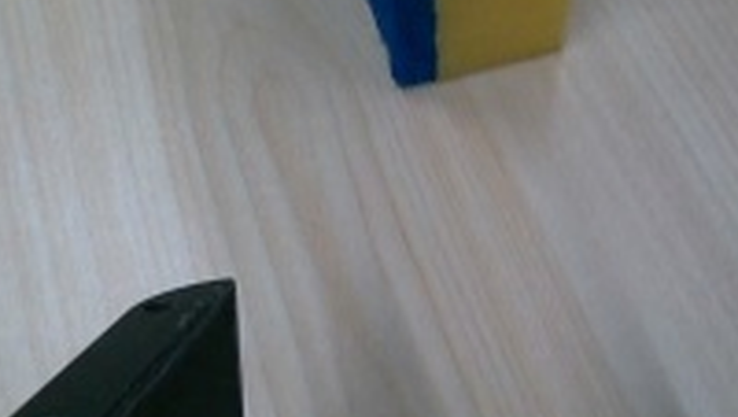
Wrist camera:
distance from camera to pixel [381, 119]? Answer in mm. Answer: 156 mm
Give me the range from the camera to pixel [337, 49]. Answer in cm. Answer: 16.4 cm
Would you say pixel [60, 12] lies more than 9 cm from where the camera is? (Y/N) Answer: Y
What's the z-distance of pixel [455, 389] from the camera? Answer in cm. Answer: 13.3 cm
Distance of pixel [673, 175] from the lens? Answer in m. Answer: 0.143 m
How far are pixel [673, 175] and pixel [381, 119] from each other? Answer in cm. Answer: 5.6 cm
